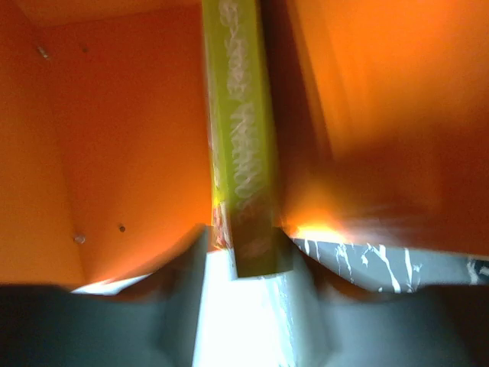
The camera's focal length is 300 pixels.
The separation between the fingertips and the green book measures 1.7 in.
